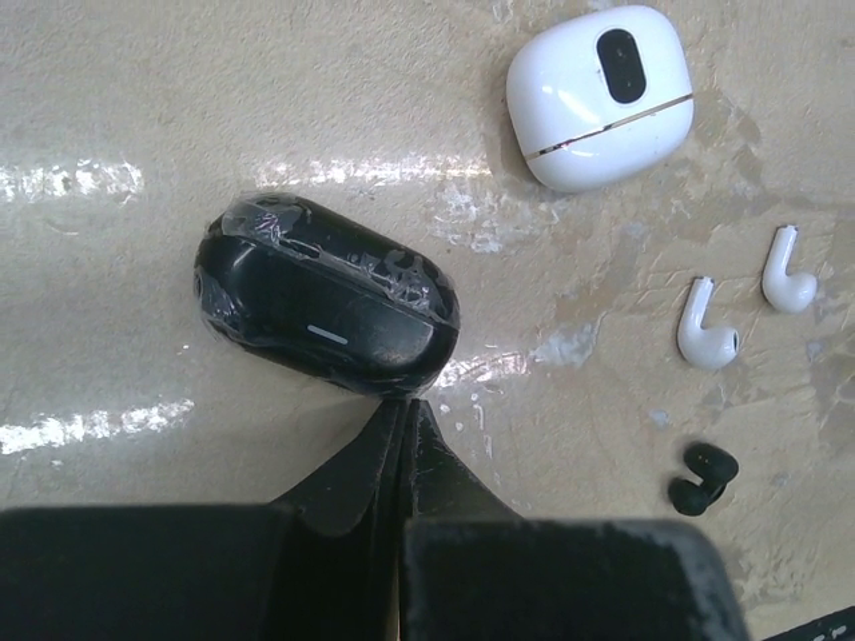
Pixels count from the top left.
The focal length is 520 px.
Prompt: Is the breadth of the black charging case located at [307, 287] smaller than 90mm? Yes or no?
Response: Yes.

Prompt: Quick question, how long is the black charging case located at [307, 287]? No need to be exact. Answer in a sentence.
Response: Measured end to end, the black charging case located at [307, 287] is approximately 63mm.

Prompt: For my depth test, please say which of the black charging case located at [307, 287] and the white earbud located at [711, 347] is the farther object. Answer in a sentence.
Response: Of the black charging case located at [307, 287] and the white earbud located at [711, 347], the one with the larger depth is the white earbud.

